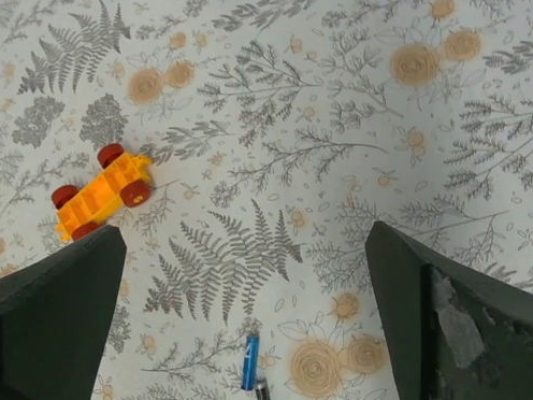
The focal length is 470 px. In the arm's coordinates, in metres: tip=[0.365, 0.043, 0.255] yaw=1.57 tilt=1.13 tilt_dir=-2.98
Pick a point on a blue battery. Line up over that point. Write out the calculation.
Blue battery: pixel (250, 360)
Going straight down, the gripper lands at: (350, 267)
Gap right in the picture: about -0.084 m
Gap up in the picture: about -0.075 m
Picture right, in the arm's axes = (cos(yaw), sin(yaw)) = (cos(1.57), sin(1.57)) = (0.001, 1.000)
Picture up, in the arm's axes = (-sin(yaw), cos(yaw)) = (-1.000, 0.001)
Move = gap right * picture right + gap up * picture up = -0.084 * (0.001, 1.000) + (-0.075) * (-1.000, 0.001) = (0.075, -0.084) m
New position = tip + move = (0.365, 0.043) + (0.075, -0.084) = (0.440, -0.041) m
Length of the move = sqrt(0.075^2 + (-0.084)^2) = 0.113 m
Lined up to begin with (within 0.02 m)? 0.113 >= 0.02, so no
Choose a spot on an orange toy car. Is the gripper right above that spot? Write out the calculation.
Orange toy car: pixel (120, 188)
Going straight down, the gripper lands at: (350, 267)
Gap right in the picture: about -0.207 m
Gap up in the picture: about 0.076 m
Picture right, in the arm's axes = (cos(yaw), sin(yaw)) = (cos(1.57), sin(1.57)) = (0.001, 1.000)
Picture up, in the arm's axes = (-sin(yaw), cos(yaw)) = (-1.000, 0.001)
Move = gap right * picture right + gap up * picture up = -0.207 * (0.001, 1.000) + 0.076 * (-1.000, 0.001) = (-0.076, -0.207) m
New position = tip + move = (0.365, 0.043) + (-0.076, -0.207) = (0.289, -0.164) m
Length of the move = sqrt((-0.076)^2 + (-0.207)^2) = 0.221 m
Lined up (within 0.02 m)? 0.221 >= 0.02, so no
